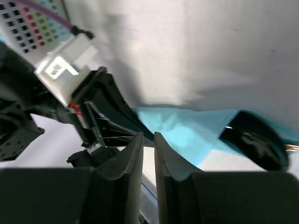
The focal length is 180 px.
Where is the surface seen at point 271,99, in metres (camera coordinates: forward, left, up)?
(0.110, -0.074, 0.009)

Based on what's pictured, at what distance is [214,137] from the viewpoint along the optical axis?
0.15 m

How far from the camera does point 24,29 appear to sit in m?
0.27

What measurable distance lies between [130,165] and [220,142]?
94 mm

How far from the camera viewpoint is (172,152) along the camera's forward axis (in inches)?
3.87

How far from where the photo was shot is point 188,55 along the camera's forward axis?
0.14 m

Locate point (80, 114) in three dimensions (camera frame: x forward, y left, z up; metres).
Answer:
(0.216, 0.083, -0.001)

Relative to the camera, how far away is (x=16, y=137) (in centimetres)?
24.5

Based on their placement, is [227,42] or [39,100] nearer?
[227,42]

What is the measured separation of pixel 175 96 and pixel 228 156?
0.256 feet

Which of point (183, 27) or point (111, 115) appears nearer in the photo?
point (183, 27)

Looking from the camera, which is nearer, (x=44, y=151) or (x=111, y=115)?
(x=111, y=115)

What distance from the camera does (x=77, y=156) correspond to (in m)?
0.54

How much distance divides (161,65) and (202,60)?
5.3 centimetres

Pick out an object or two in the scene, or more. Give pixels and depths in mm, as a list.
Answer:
- napkin (187,133): 175 mm
- dark oval spoon bowl (254,146): 124 mm

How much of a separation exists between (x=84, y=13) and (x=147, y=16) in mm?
149

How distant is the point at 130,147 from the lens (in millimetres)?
106

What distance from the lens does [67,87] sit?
0.657 feet
